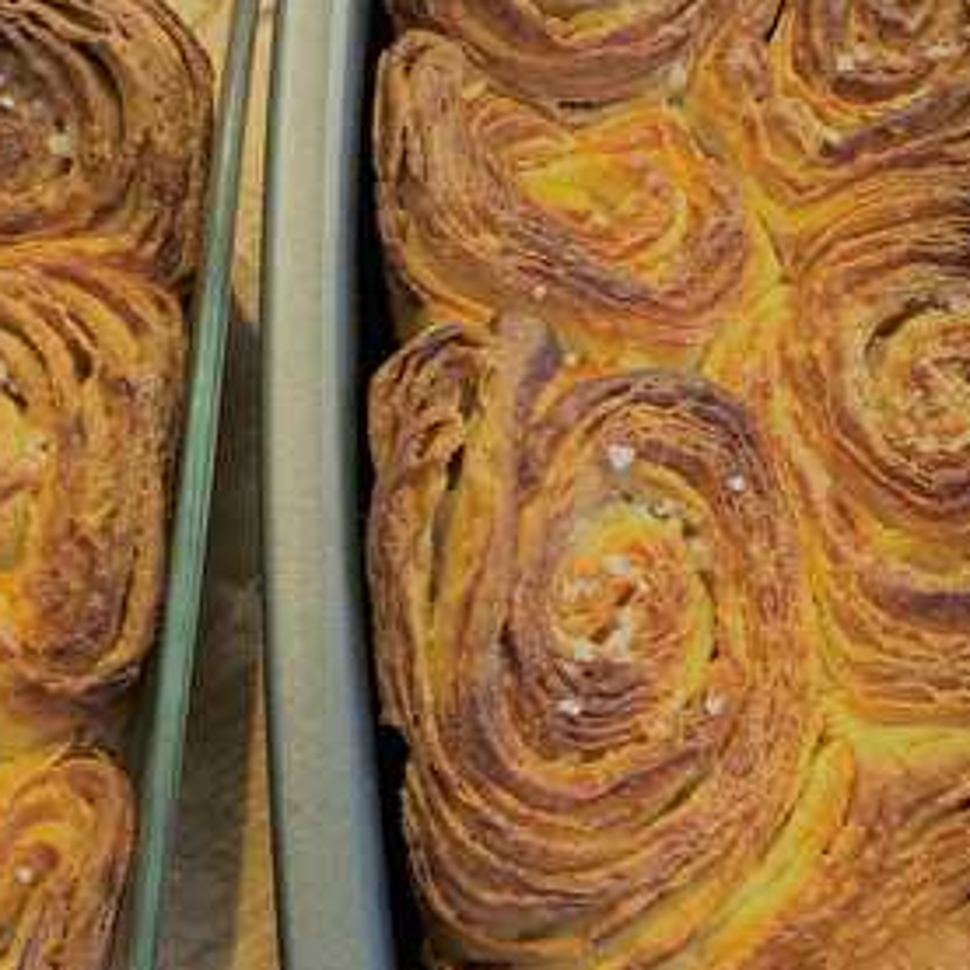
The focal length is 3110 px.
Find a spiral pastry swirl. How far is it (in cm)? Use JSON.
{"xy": [579, 649], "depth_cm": 50.1}
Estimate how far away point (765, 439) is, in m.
0.522
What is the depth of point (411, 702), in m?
0.499
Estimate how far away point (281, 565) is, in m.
0.507
